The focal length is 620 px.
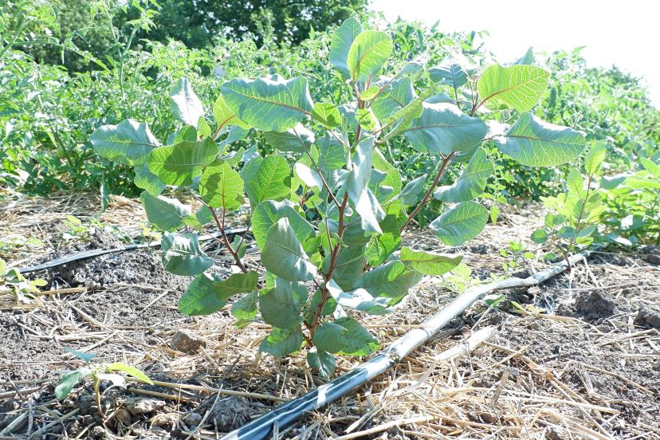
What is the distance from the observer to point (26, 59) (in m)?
3.55

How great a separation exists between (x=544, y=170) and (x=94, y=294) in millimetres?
3511

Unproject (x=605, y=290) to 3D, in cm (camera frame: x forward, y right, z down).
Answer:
(246, 108, 28)

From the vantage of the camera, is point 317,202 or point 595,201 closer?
point 317,202

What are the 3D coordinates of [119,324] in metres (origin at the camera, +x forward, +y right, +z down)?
(2.01, -0.68, 0.34)

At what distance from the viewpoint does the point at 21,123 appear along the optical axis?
3.33m

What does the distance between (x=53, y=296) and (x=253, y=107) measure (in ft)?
4.66

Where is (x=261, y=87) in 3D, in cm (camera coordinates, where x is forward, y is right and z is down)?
(119, -13, -26)

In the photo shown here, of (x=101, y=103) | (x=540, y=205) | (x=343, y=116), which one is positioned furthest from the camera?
(x=540, y=205)

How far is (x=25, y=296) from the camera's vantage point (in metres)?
2.13

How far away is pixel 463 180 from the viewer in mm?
1442

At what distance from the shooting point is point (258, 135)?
425 centimetres

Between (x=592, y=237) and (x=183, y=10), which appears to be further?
(x=183, y=10)

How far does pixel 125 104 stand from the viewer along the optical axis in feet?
12.2

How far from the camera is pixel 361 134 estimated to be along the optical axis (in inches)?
53.4

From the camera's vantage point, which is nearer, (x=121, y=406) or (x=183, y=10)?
(x=121, y=406)

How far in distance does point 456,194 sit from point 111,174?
281 cm

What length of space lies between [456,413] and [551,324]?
2.50 feet

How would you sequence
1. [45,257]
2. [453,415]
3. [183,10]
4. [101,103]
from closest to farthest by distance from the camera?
[453,415], [45,257], [101,103], [183,10]

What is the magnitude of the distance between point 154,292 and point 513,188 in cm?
315

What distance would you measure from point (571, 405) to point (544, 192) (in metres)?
3.35

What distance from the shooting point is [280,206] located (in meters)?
1.36

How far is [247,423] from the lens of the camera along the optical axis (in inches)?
52.7
